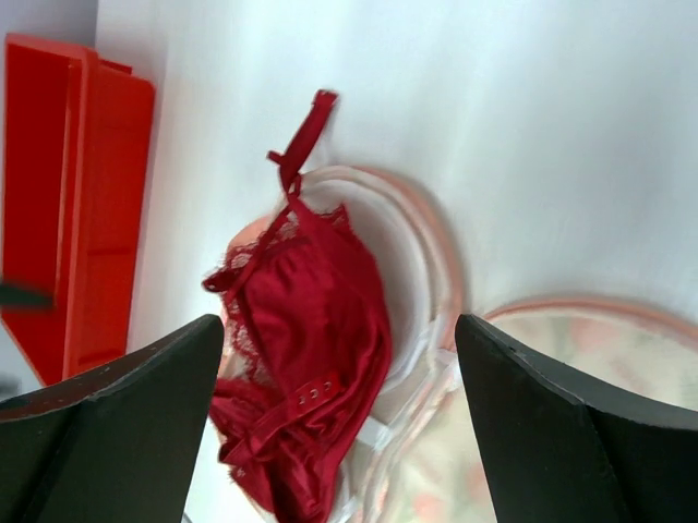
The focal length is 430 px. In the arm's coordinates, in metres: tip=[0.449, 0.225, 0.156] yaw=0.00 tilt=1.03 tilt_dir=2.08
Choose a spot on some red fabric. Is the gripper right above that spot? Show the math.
Red fabric: at (301, 291)
Where the gripper would land: (485, 294)
Offset right in the picture ≈ -0.131 m
Offset up in the picture ≈ -0.006 m
Picture right, in the arm's axes = (cos(yaw), sin(yaw)) = (cos(0.00), sin(0.00)) = (1.000, 0.000)
Picture up, in the arm's axes = (-sin(yaw), cos(yaw)) = (0.000, 1.000)
Move = offset right × picture right + offset up × picture up = -0.131 × (1.000, 0.000) + (-0.006) × (0.000, 1.000) = (-0.131, -0.006) m
Target = tip + move = (0.449, 0.225) + (-0.131, -0.006) = (0.318, 0.219) m
Length of the move = √((-0.131)² + (-0.006)²) = 0.131 m
Lined up (within 0.02 m)? 0.131 ≥ 0.02, so no
